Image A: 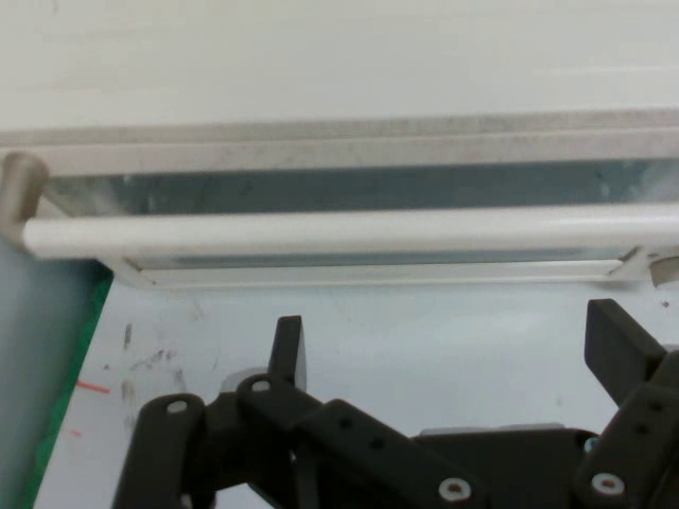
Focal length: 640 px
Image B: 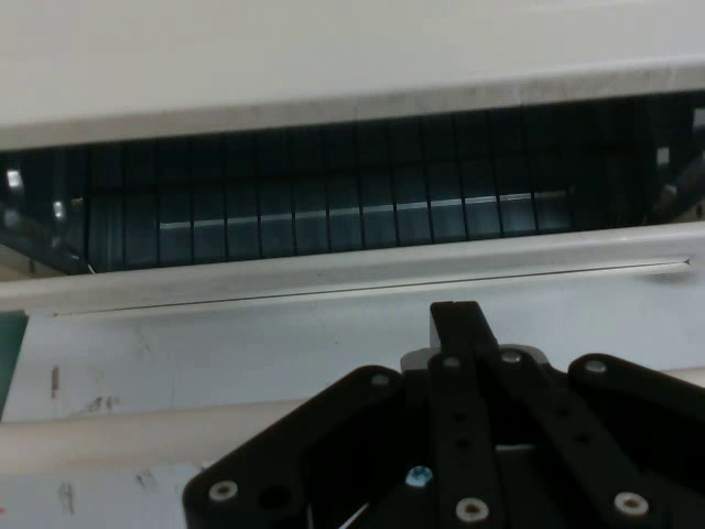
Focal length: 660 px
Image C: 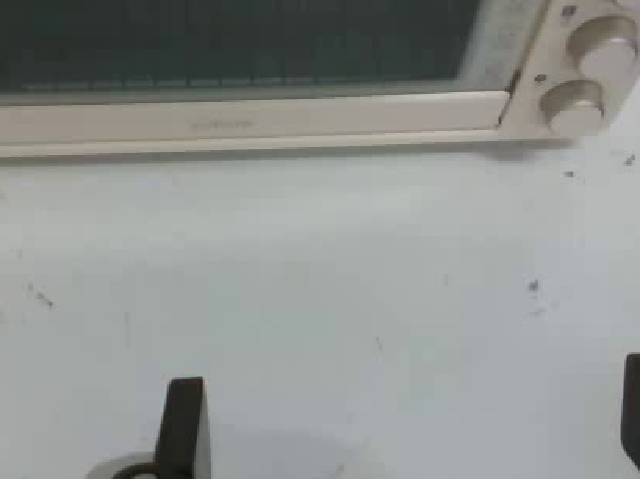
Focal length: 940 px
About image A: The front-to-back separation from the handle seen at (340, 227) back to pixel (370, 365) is 28.1 centimetres.
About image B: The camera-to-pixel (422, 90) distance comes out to 19.0 centimetres.
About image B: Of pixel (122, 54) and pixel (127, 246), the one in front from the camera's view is pixel (122, 54).
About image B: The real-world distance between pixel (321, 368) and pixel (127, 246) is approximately 17.1 centimetres.
